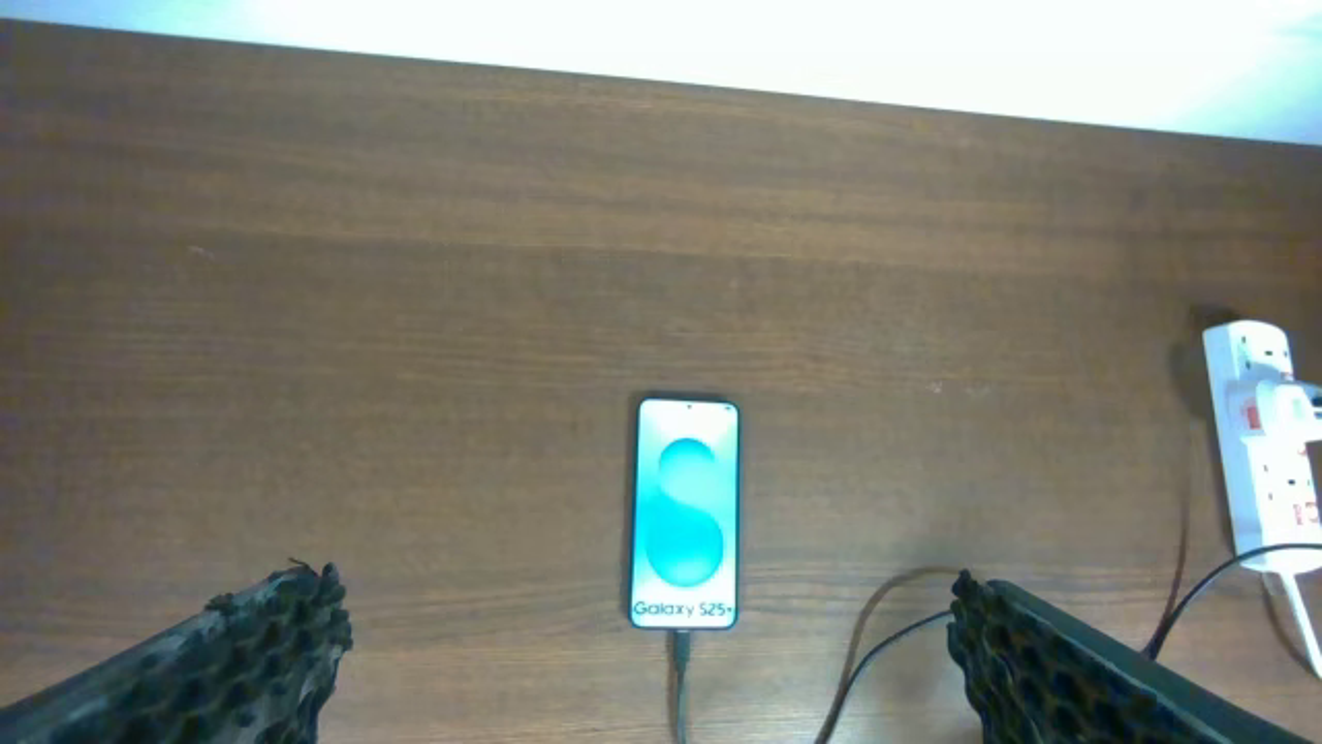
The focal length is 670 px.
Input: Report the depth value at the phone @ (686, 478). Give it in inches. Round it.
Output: about 19 in
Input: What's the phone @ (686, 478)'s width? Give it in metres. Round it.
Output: about 0.07 m
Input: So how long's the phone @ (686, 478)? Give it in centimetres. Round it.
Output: about 16 cm
